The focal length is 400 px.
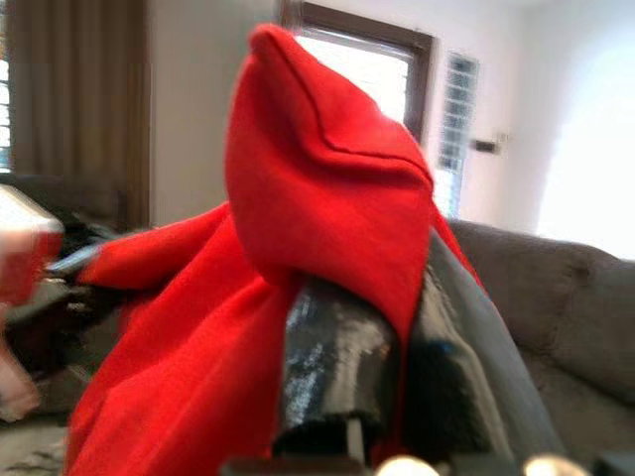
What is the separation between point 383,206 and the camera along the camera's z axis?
62 mm

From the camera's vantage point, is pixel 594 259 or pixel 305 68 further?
pixel 594 259

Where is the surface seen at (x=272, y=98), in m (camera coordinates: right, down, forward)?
(-0.007, -0.022, 0.065)

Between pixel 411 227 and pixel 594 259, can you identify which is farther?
pixel 594 259

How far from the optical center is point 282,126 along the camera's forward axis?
65mm

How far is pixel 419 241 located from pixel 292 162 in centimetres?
2.4

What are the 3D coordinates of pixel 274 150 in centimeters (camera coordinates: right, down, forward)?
(-0.7, -1.4, 6.5)

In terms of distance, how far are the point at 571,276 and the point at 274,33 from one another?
922 mm

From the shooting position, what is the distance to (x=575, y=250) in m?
0.823

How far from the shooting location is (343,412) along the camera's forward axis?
6.5 centimetres

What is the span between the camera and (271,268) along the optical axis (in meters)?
0.069

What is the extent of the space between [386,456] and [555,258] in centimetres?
89.9

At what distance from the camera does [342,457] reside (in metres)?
0.061

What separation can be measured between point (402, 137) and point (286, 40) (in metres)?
0.025

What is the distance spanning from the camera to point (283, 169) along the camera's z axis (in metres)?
0.064

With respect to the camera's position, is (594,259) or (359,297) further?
(594,259)

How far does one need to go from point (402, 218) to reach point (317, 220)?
0.043 feet

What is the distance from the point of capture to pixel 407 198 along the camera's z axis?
0.205 ft

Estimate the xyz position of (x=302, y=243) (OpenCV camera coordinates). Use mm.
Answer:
(-2, 2, 62)

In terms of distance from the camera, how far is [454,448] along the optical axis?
6.9 cm
